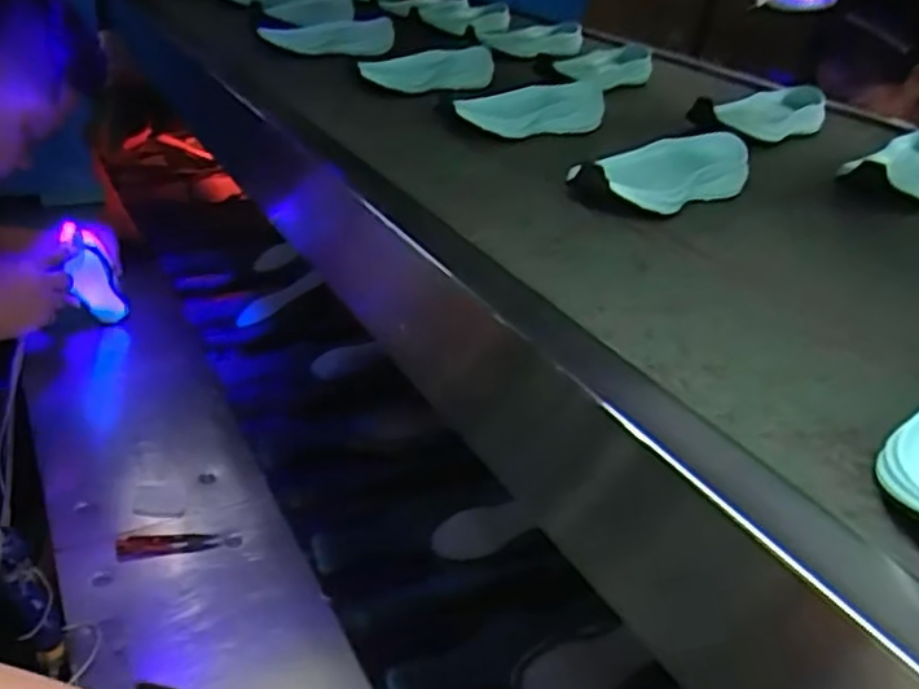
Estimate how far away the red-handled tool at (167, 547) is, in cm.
81.7
